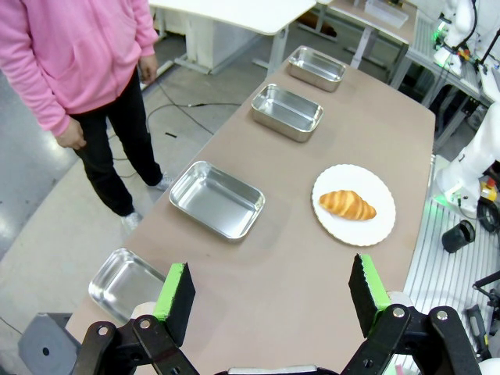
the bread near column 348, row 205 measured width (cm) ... 6.6
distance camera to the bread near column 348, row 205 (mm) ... 622
